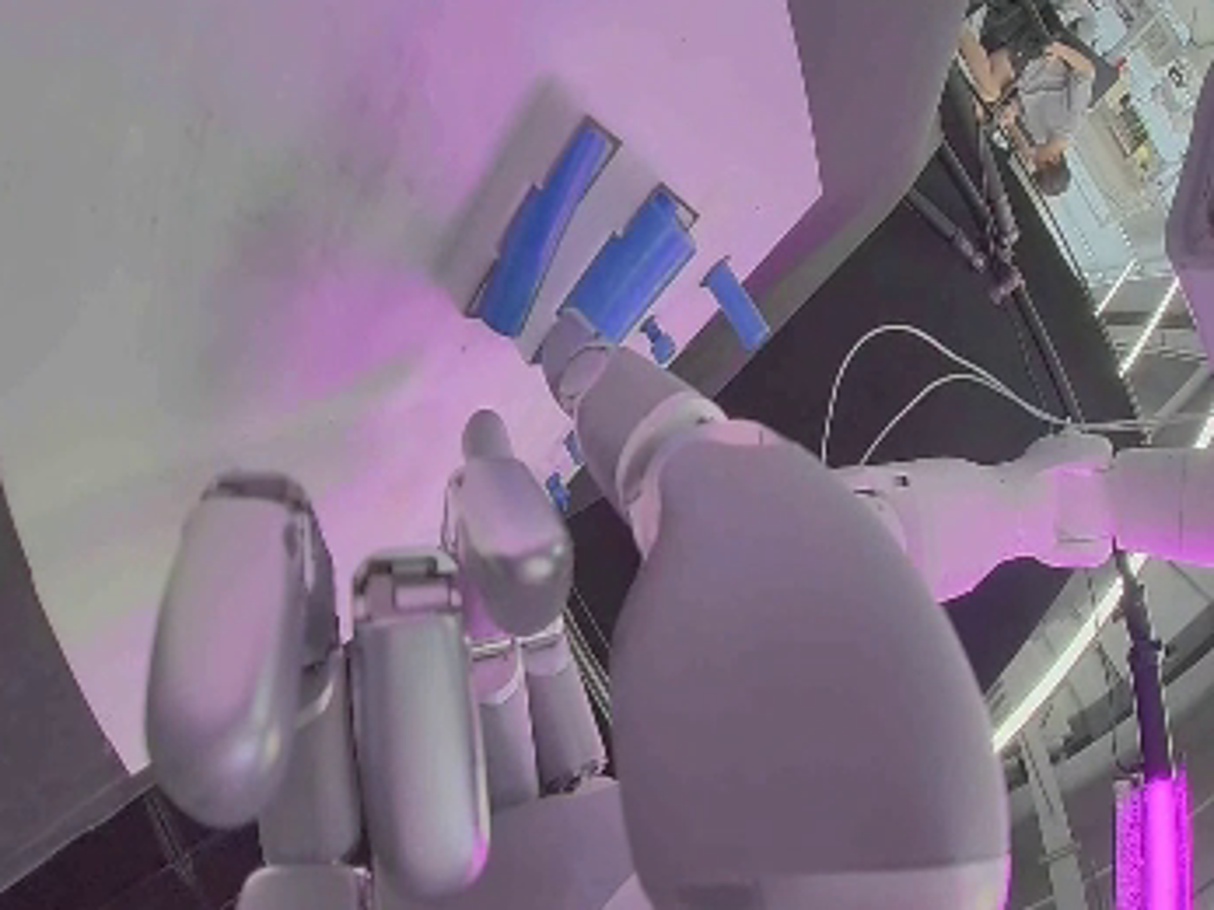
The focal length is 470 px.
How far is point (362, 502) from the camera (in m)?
0.18
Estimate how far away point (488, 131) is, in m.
0.09
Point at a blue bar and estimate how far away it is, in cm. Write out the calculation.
Position in the image: (537, 229)
Opposite edges: (491, 324), (593, 125)
Size in pixels = sqrt((593 - 491)^2 + (324 - 125)^2) = 224 px
Real size: about 4.8 cm
Distance from the camera = focal length * real size / size in pixels = 470 * 4.8 / 224 = 10.1 cm
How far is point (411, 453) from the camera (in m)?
0.18
